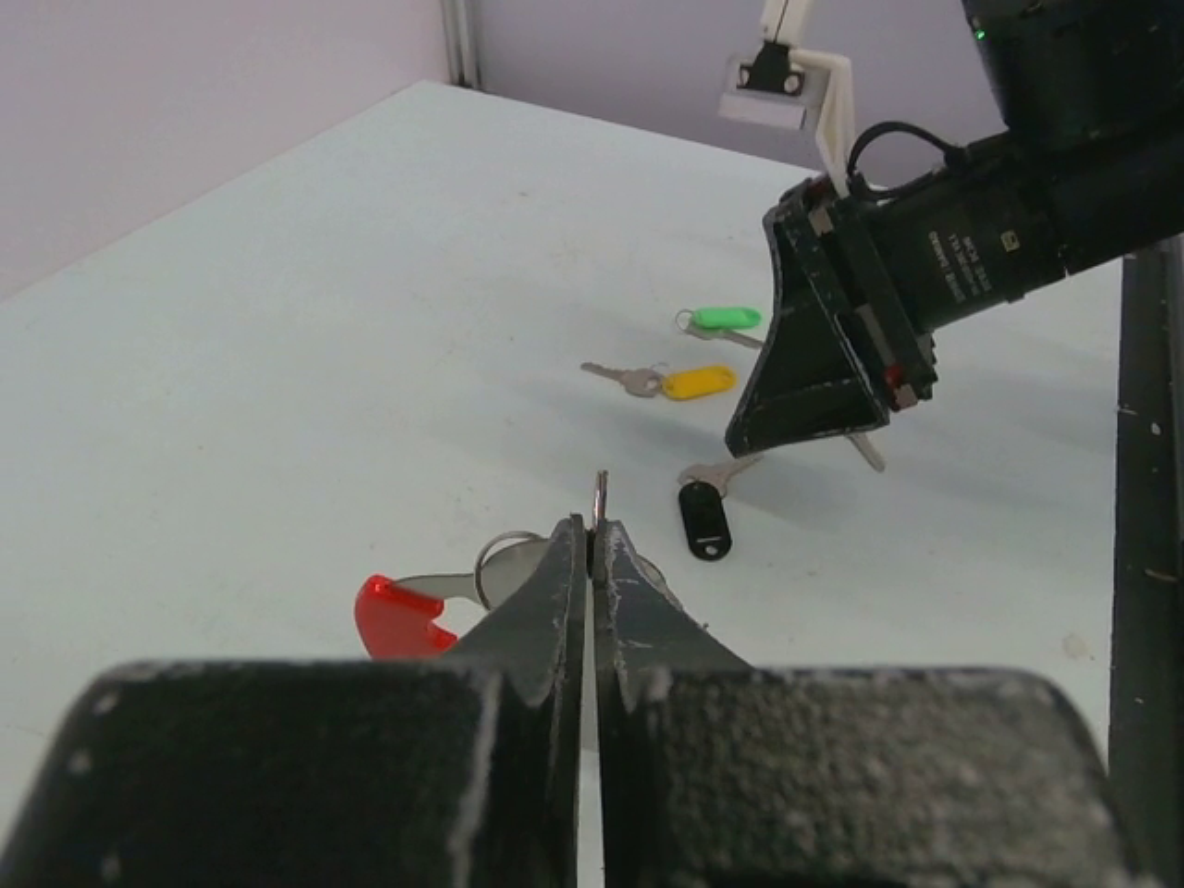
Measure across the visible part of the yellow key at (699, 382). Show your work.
Real size ≈ 4.9 cm
Edges: (662, 389), (735, 376)
Size in pixels = sqrt((735 - 662)^2 + (389 - 376)^2) = 74 px
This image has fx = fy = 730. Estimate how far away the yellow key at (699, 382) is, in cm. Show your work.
Distance from the camera = focal length * real size / size in pixels = 730 * 4.9 / 74 = 48.3 cm
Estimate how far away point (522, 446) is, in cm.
41.4
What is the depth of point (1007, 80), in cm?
22.5
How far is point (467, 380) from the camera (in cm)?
45.2
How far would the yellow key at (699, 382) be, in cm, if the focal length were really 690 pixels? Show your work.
Distance from the camera = focal length * real size / size in pixels = 690 * 4.9 / 74 = 45.7 cm
